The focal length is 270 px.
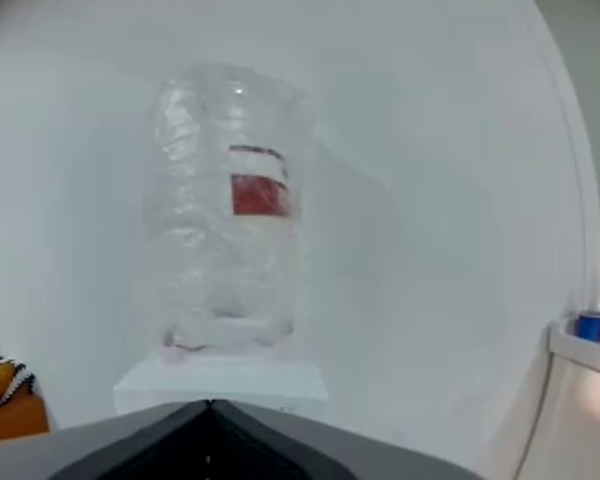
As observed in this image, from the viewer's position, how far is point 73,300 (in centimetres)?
64.6

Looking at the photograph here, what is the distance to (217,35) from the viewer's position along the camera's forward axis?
0.716 meters

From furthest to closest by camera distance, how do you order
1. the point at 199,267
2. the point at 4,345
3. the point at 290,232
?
the point at 4,345, the point at 290,232, the point at 199,267

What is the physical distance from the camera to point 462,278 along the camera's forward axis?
691 millimetres

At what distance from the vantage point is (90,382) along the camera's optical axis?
62.9 cm

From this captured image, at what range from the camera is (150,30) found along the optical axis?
716 millimetres

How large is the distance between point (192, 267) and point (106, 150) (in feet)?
2.016

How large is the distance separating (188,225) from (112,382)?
660 mm

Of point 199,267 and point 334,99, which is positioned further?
point 334,99

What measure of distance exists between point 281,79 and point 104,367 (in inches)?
38.88

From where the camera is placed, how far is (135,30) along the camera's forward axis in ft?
2.348

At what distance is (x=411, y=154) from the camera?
0.707 meters

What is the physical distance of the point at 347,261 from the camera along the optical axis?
68.8 cm

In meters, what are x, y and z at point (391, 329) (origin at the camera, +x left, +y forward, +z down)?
(-0.232, 0.681, 0.213)

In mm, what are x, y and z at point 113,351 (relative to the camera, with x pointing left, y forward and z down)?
(530, 639, 329)

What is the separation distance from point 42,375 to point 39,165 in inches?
30.90

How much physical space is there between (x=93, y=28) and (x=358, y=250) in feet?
3.952

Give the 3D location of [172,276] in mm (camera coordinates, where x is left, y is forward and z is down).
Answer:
(184, 368, 52)

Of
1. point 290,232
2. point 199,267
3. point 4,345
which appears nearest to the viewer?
point 199,267

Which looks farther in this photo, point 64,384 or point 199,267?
point 64,384

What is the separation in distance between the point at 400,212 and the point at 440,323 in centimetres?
29.1

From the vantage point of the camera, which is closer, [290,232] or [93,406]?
[290,232]

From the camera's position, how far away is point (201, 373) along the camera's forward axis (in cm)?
37.3
